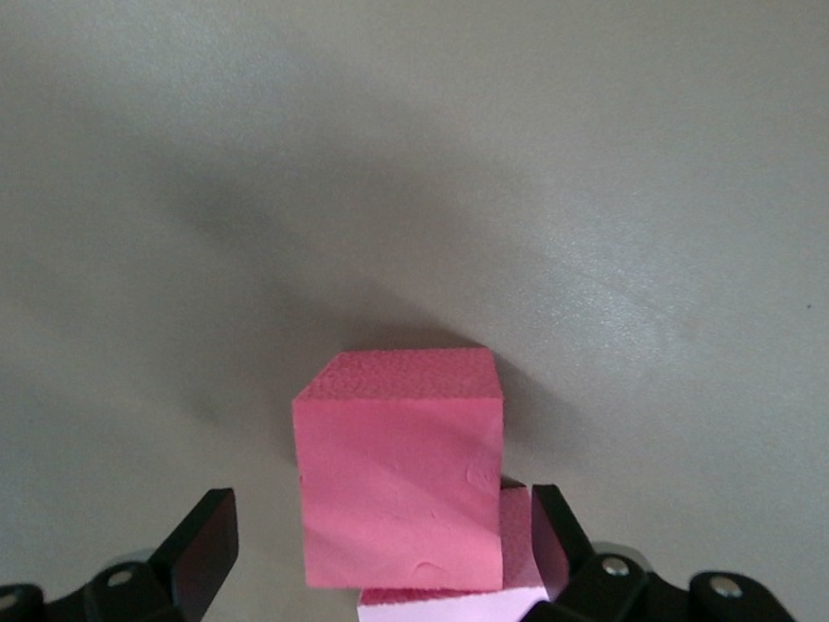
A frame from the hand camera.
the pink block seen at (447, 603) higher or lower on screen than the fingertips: lower
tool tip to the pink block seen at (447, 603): 0.037 m
